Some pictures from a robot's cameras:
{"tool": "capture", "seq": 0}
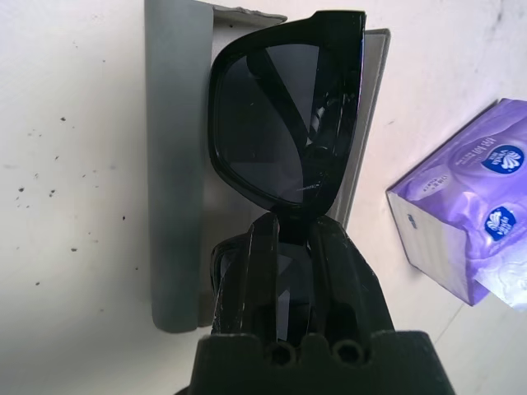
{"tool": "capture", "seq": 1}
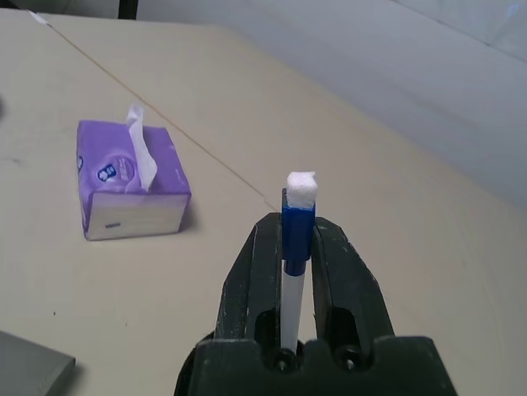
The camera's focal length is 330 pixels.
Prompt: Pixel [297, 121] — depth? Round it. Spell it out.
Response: Thirty inches.

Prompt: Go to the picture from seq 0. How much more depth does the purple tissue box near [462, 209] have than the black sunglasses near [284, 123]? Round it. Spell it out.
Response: Three inches.

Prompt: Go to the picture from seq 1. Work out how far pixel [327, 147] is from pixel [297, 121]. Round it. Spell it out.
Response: Four inches.

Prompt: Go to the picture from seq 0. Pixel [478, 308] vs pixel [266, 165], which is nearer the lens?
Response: Pixel [266, 165].

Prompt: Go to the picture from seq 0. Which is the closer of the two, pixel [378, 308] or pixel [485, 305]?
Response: Pixel [378, 308].

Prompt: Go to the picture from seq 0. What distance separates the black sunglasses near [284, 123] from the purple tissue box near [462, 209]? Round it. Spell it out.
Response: Six inches.

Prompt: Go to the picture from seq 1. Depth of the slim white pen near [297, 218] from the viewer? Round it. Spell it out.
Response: Five inches.

